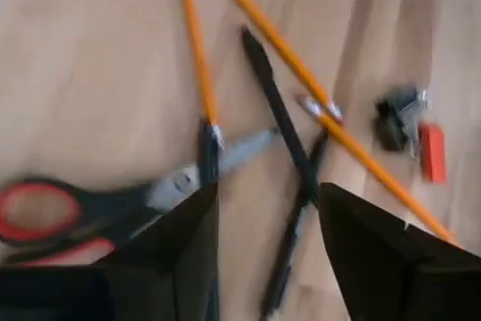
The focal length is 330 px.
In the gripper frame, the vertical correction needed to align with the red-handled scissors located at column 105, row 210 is 5.1 cm down.
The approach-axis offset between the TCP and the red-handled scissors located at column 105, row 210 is 7.1 cm.
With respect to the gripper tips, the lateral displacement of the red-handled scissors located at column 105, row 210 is 9.2 cm left.
